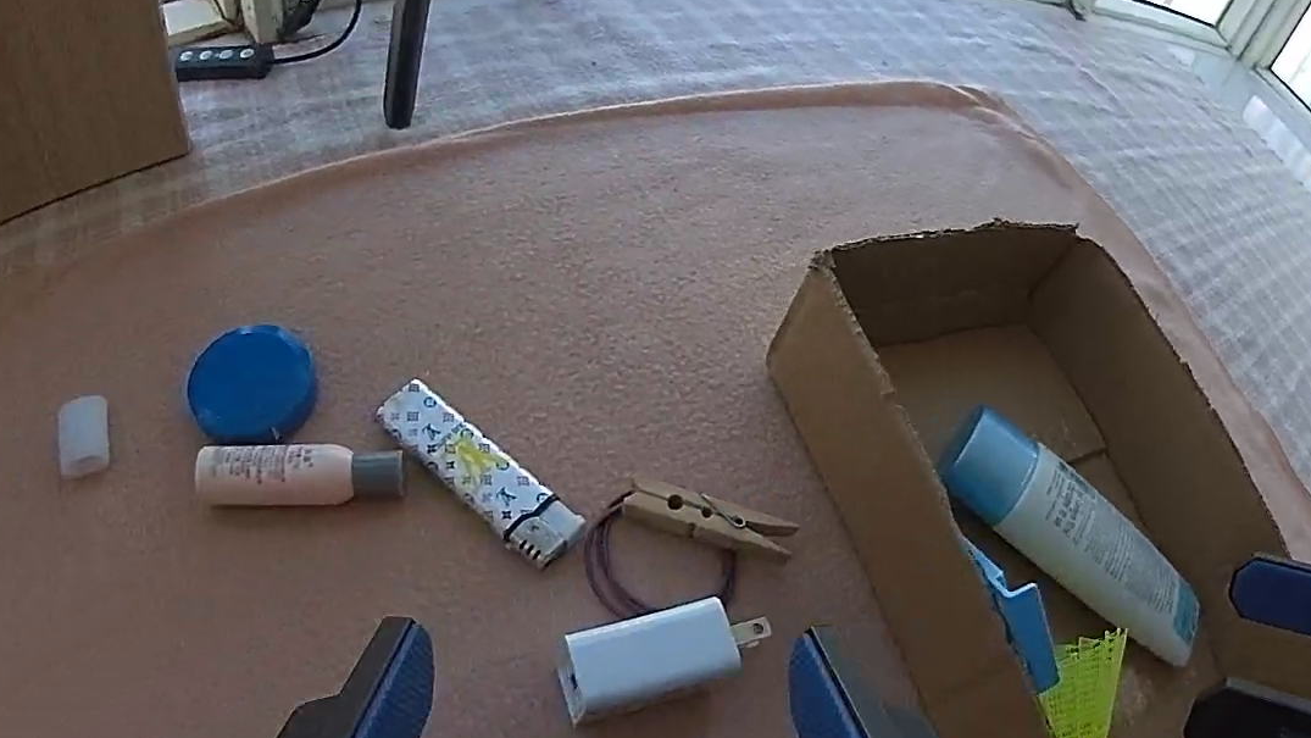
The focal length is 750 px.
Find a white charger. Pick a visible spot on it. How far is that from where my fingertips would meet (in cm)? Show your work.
Where the fingertips would meet: pixel (611, 630), depth ≈ 13.1 cm
White charger: pixel (651, 660), depth ≈ 19.9 cm
Forward = object depth − fingertip depth = 19.9 − 13.1 = 6.8 cm
Right of the fingertips ≈ 1.1 cm
Down from the fingertips ≈ 2.7 cm
Distance = √(forward² + right² + down²) = √(6.8² + 1.1² + 2.7²) = 7.4 cm
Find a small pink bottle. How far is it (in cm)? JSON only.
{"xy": [292, 477], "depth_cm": 22.7}
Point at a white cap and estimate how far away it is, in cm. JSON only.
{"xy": [84, 437], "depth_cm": 22.9}
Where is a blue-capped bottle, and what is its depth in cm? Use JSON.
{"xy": [1072, 538], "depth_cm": 24.3}
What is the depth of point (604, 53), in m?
0.420
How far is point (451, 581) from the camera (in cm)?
23.7
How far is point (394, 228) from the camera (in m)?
0.313
